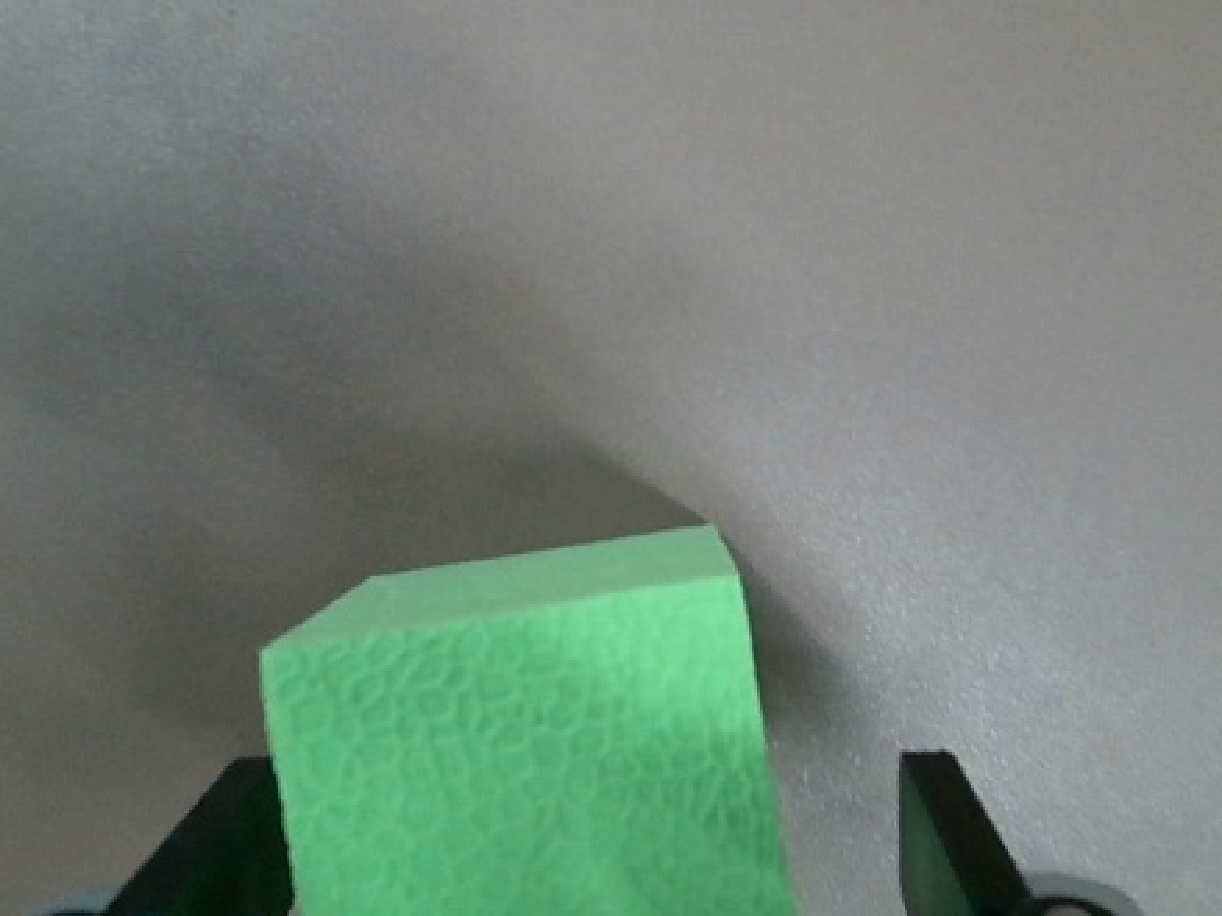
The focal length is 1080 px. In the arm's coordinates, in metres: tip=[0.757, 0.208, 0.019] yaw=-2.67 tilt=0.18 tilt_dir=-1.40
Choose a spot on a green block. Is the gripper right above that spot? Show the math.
Green block: pixel (524, 750)
Where the gripper would land: (597, 772)
Offset right in the picture ≈ -0.009 m
Offset up in the picture ≈ 0.013 m
Picture right, in the arm's axes = (cos(yaw), sin(yaw)) = (cos(-2.67), sin(-2.67)) = (-0.891, -0.454)
Picture up, in the arm's axes = (-sin(yaw), cos(yaw)) = (0.454, -0.891)
Move = offset right · picture right + offset up · picture up = -0.009 · (-0.891, -0.454) + 0.013 · (0.454, -0.891) = (0.014, -0.007) m
Target = tip + move = (0.757, 0.208) + (0.014, -0.007) = (0.771, 0.201) m
Distance to move = √(0.014² + (-0.007)²) = 0.016 m
Lined up (within 0.02 m)? 0.016 < 0.02, so yes
